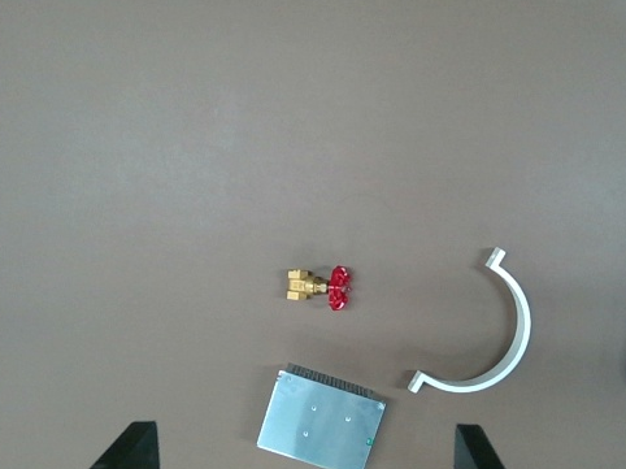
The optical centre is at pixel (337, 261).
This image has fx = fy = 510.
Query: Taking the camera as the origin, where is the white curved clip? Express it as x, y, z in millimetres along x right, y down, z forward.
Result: 195, 128, 594
